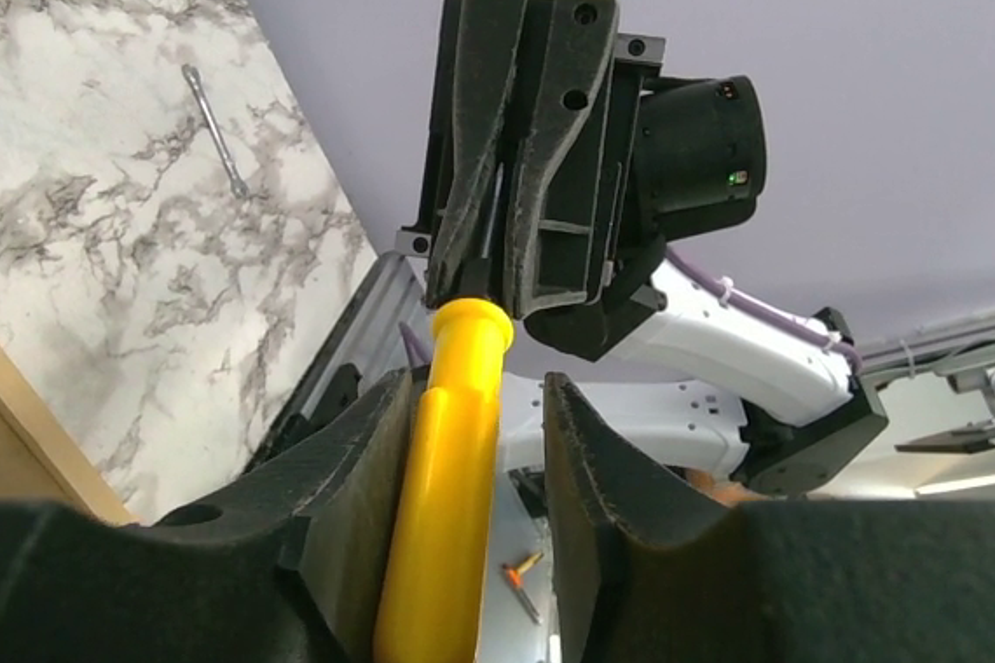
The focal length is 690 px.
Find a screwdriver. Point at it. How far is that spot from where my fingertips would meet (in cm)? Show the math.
Where the fingertips would meet: at (477, 386), depth ≈ 14.9 cm
Screwdriver: at (426, 627), depth ≈ 10.1 cm
Forward = object depth − fingertip depth = 10.1 − 14.9 = -4.8 cm
Right of the fingertips ≈ -0.5 cm
Down from the fingertips ≈ 3.0 cm
Straight-line distance = √(forward² + right² + down²) = √((-4.8)² + (-0.5)² + 3.0²) = 5.7 cm
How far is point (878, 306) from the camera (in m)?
0.759
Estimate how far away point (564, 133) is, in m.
0.201
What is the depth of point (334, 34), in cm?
67.6
